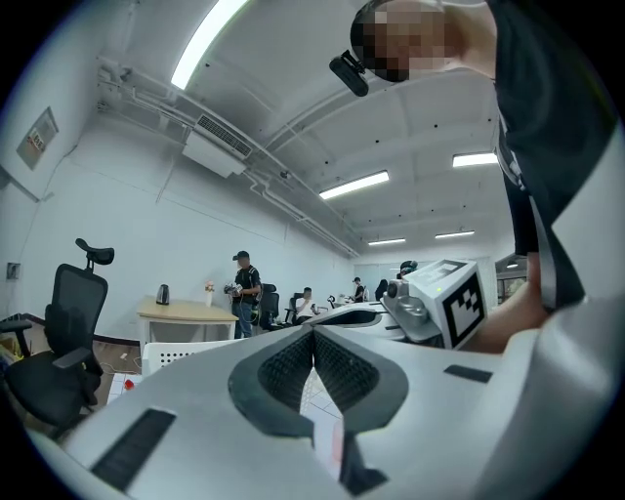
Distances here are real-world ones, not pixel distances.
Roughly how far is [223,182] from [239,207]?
596mm

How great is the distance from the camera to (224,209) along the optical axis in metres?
2.453

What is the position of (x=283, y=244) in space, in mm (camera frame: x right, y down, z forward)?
(-668, -174, 3540)

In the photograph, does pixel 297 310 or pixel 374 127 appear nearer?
pixel 374 127

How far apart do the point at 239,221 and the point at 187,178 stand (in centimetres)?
123.7

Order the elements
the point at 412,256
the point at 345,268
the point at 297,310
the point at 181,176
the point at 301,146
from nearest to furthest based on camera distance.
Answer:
the point at 181,176 < the point at 301,146 < the point at 297,310 < the point at 412,256 < the point at 345,268

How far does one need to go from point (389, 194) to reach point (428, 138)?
1.784 metres

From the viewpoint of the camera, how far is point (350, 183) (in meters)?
2.263

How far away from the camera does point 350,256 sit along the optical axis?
21.386 feet

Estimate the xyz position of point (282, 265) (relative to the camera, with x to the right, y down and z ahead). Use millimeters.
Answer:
(-677, 319, 3460)

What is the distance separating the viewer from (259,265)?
9.724 ft

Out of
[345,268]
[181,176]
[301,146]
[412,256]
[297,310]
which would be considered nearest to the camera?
[181,176]

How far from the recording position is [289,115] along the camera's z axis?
5.529 feet

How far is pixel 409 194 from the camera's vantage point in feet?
11.150

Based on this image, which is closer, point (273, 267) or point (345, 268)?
point (273, 267)

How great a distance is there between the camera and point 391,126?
6.049 ft

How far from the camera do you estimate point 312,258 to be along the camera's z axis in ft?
14.345

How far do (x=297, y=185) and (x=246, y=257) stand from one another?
2130mm

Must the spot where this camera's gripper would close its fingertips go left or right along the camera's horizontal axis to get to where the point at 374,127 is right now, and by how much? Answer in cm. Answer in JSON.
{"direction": "right", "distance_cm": 105.6}

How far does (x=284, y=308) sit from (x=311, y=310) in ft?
2.098

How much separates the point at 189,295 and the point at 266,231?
1943 millimetres

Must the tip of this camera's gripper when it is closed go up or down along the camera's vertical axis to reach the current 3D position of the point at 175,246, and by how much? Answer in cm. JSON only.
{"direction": "up", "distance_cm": 13.3}

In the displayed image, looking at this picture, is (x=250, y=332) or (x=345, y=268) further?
(x=345, y=268)

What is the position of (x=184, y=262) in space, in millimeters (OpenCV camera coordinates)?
(-1951, 160, 1852)

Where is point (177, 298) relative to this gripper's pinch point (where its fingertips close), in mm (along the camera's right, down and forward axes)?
(-2009, 644, 1591)

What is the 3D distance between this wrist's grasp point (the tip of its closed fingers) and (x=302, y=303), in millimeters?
3437

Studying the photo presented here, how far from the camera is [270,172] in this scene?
8.697ft
